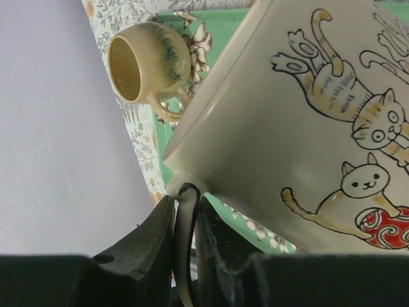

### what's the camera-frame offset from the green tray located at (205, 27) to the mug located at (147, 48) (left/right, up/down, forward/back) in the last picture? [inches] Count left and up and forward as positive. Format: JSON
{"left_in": 2.7, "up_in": -1.3, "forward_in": -0.7}

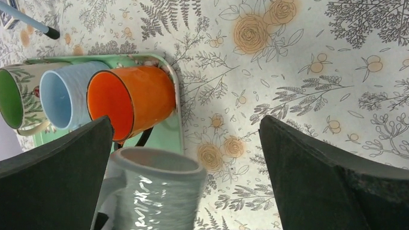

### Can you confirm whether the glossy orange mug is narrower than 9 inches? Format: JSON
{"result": true}

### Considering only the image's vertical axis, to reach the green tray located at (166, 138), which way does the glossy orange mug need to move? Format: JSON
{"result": "down"}

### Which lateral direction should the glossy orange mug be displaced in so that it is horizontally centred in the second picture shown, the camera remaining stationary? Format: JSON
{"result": "right"}

